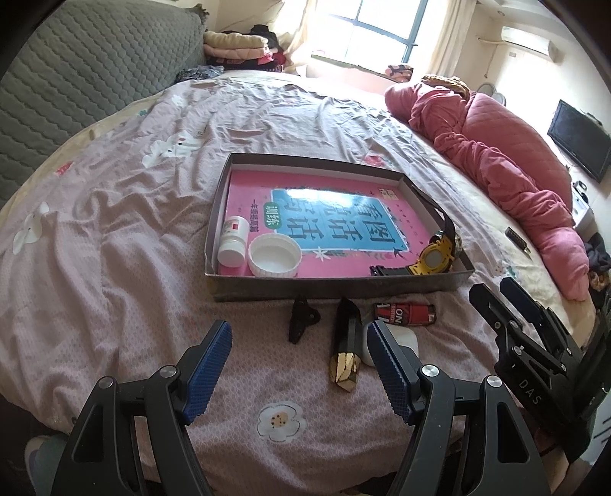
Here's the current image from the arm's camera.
Prompt: Of the black clip near (301, 318) and the pink book near (328, 217), which sits deeper in the scene?
Response: The pink book.

Prompt: Could you tell me how far apart the shallow grey box near (336, 284) and the pink book near (328, 217) really are? Roughly is fine.
Response: 12 centimeters.

Prompt: Estimate the camera's range to the yellow watch near (433, 260). Roughly is fine.
Response: 24 centimeters.

Prompt: the camera and the shallow grey box near (336, 284) less than 16 centimeters apart?
Response: No.

Prompt: What's the camera-distance offset of the spot at (428, 206) beyond the red lighter near (404, 313)? Roughly is fine.
Response: 10 centimeters.

Prompt: between the spot at (159, 284) and the white lid near (275, 255) which is further from camera
Response: The white lid near (275, 255).

Prompt: nearer the camera? the white bottle near (233, 244) or the spot at (431, 242)
Response: The white bottle near (233, 244).

